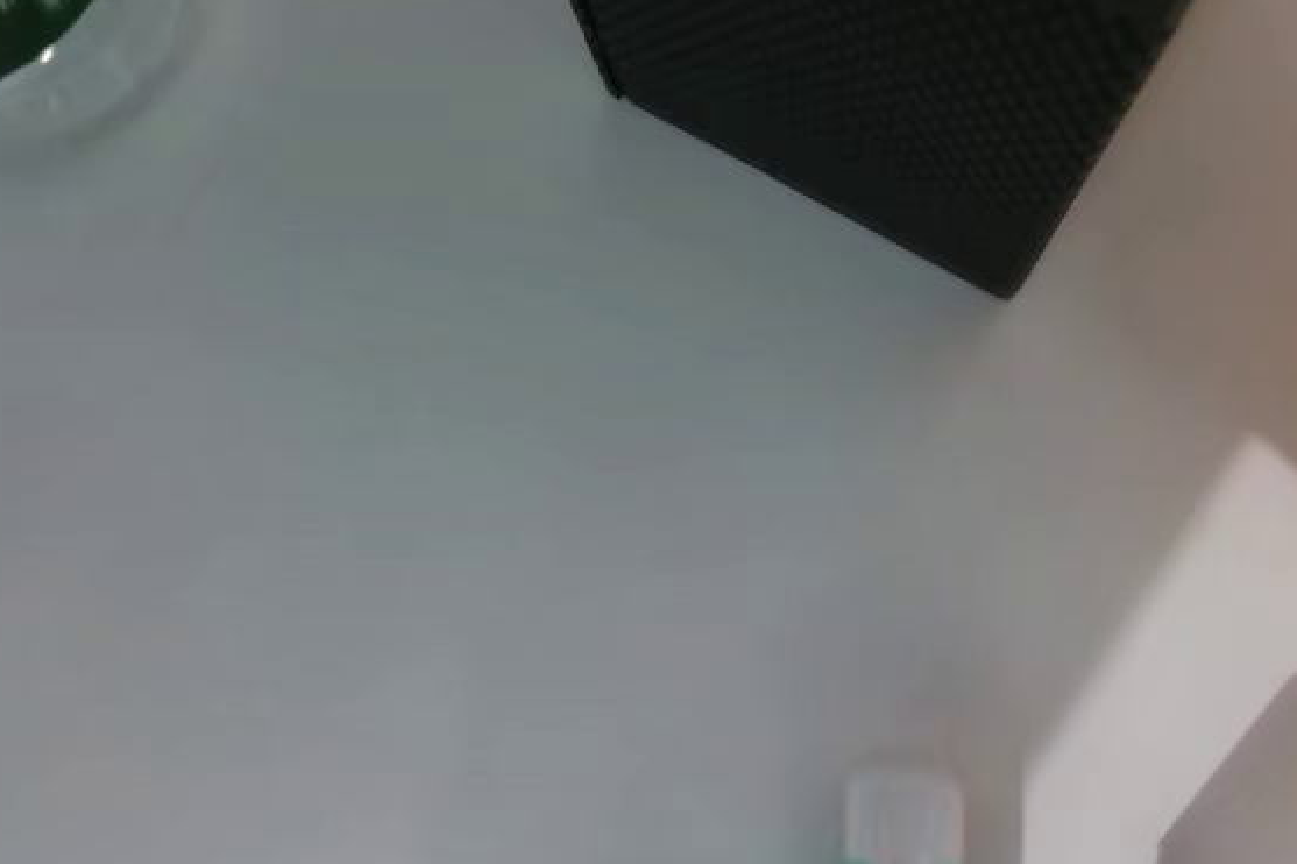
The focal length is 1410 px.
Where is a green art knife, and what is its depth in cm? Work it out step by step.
Location: (904, 834)
Edges: (841, 823), (965, 823)
Span in pixels = 965 - 841 = 124 px
Physical span: about 1.7 cm
Distance = focal length * physical span / span in pixels = 1410 * 1.7 / 124 = 19.3 cm
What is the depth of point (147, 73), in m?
0.232
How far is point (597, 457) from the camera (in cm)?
21.3
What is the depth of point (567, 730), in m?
0.205
